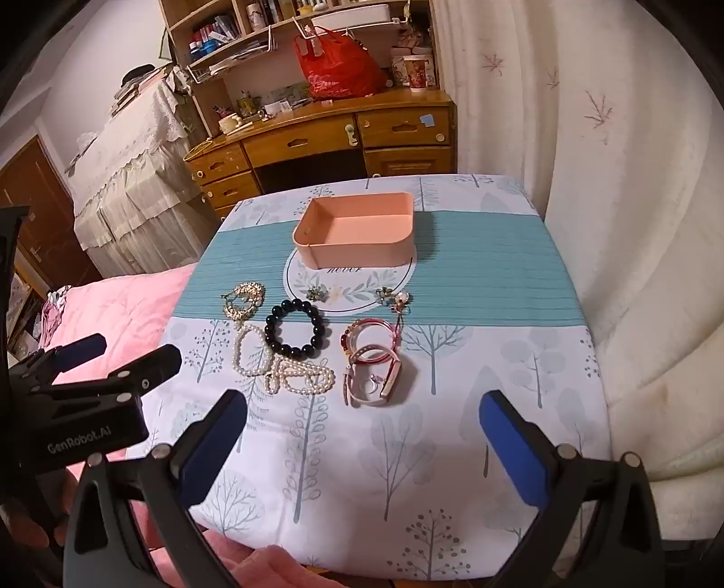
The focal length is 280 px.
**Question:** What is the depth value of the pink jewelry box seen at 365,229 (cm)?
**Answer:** 44.6cm

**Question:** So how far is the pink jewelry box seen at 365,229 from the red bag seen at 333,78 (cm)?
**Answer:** 86.3cm

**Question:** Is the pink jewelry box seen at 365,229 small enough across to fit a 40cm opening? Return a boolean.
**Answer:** True

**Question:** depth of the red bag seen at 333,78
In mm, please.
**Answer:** 797mm

